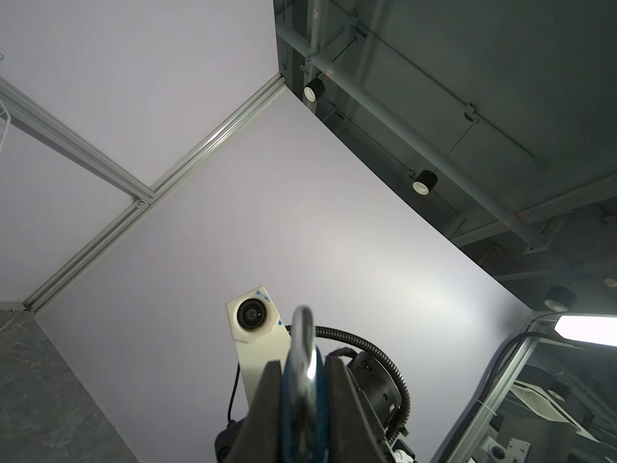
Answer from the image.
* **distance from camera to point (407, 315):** 761 mm
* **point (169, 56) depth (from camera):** 523 mm
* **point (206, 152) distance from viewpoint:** 783 mm
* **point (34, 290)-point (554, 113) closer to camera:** point (34, 290)
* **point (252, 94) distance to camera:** 816 mm
